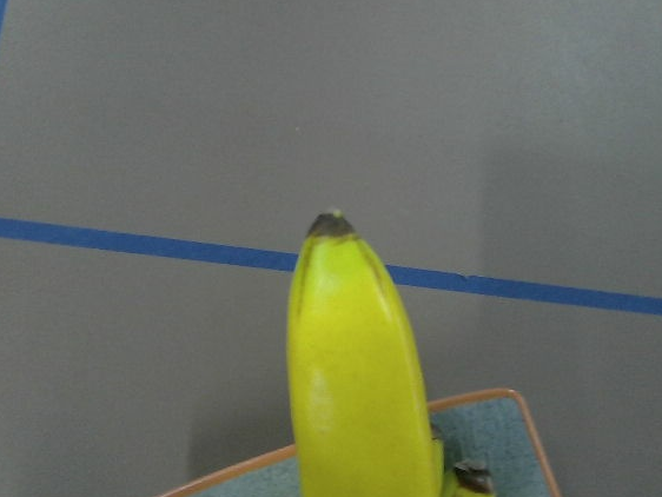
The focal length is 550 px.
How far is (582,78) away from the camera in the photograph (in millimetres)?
311

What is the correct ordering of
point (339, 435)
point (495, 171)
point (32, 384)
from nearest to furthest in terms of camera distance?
point (339, 435) < point (32, 384) < point (495, 171)

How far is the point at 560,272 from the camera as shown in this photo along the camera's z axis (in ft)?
0.98

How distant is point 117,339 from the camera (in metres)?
0.28

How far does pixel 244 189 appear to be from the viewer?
0.29m

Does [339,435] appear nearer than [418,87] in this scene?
Yes

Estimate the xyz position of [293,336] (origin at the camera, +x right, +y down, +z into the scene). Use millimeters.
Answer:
(-10, 24, 150)

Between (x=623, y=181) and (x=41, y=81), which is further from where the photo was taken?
(x=623, y=181)

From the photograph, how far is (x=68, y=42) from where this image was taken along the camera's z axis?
0.951ft

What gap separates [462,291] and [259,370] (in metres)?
0.11

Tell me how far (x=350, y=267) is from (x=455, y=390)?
0.17 m

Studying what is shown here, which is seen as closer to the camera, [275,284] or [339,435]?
[339,435]

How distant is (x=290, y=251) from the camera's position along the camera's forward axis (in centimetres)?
28.8

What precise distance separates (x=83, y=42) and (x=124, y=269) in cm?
12.4

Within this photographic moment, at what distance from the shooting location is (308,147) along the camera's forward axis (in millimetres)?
294

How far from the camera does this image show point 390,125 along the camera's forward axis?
0.982 feet

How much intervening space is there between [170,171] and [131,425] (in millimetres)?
130

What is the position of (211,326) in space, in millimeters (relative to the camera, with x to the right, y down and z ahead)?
(-61, 40, 281)

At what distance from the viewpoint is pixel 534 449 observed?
0.758ft

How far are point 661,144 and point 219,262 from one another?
25.7 cm

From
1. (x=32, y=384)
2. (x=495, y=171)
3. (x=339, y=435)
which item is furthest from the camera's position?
(x=495, y=171)

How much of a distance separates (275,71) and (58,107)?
0.12 meters

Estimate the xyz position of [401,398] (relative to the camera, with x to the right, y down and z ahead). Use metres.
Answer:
(0.018, 0.038, 0.140)
